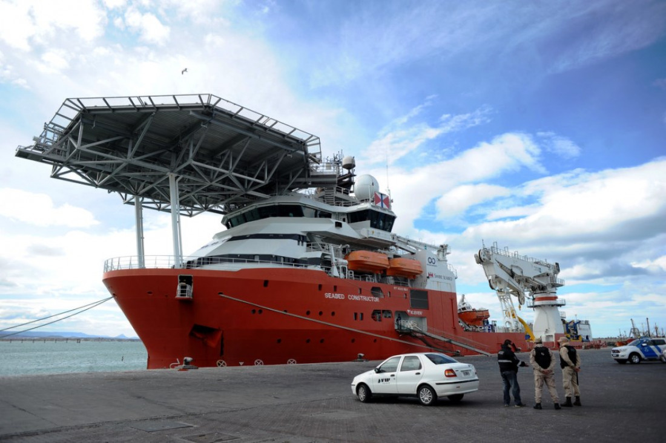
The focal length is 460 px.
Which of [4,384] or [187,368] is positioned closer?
[4,384]

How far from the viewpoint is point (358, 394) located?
11.0m

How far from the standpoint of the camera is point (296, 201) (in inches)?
1100

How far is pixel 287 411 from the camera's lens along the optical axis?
31.1 ft

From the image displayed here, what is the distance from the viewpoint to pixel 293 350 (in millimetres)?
22016

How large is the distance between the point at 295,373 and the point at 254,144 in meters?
13.0

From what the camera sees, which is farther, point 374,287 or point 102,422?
point 374,287

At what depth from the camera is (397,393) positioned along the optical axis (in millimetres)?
10469

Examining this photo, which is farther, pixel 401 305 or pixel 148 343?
pixel 401 305

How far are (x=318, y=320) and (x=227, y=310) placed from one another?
15.8ft

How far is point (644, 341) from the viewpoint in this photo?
83.6 feet

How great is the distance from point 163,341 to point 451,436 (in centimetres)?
1649

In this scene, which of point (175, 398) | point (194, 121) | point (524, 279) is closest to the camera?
point (175, 398)

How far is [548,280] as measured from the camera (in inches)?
1678

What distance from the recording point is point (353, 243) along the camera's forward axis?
1196 inches

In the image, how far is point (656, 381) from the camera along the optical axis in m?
14.4

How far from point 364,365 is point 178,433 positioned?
1467 cm

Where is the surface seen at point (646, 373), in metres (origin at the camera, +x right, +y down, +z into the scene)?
(11.92, 5.80, 17.53)

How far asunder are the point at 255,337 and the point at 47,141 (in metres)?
13.9

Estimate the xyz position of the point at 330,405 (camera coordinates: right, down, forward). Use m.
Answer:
(-0.05, 4.11, 10.26)

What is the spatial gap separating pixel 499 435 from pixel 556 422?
1.58m

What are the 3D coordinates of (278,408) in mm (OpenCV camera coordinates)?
(-1156, 3998, 9828)

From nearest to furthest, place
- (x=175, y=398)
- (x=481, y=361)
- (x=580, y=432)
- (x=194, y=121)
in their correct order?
(x=580, y=432), (x=175, y=398), (x=194, y=121), (x=481, y=361)
